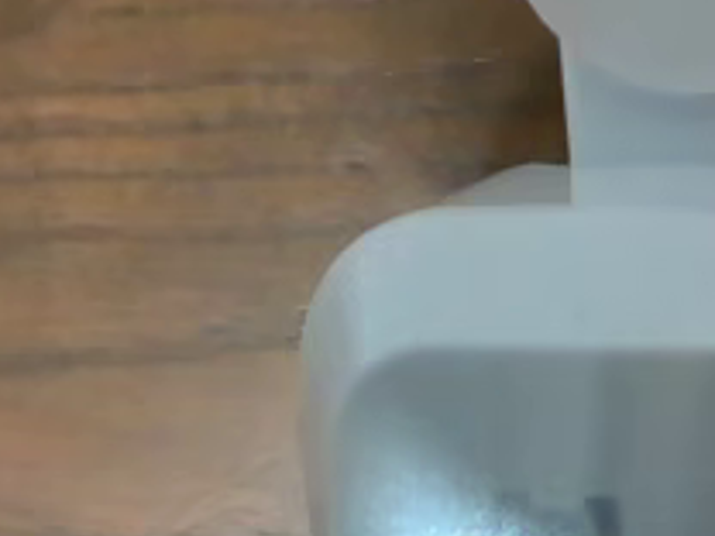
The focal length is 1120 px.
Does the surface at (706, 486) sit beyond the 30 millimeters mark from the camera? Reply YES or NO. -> YES.
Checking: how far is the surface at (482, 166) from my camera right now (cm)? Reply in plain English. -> Looking through the camera, the surface at (482, 166) is about 13 centimeters away.
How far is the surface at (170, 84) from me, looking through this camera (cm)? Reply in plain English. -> The camera is separated from the surface at (170, 84) by 15 centimeters.
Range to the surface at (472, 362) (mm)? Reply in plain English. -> In camera coordinates, the surface at (472, 362) has a depth of 74 millimeters.
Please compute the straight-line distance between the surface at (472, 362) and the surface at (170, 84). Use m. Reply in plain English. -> Straight-line distance, the surface at (472, 362) to the surface at (170, 84): 0.09 meters.
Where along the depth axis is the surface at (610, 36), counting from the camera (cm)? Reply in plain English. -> From the lens, the surface at (610, 36) is about 9 centimeters away.
